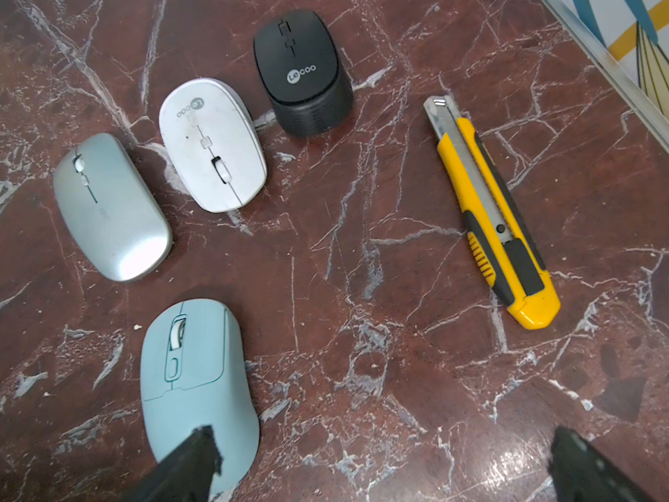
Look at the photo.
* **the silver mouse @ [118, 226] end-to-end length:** 4.1 inches.
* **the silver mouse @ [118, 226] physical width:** 2.3 inches.
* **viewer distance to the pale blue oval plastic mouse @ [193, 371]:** 7.9 inches.
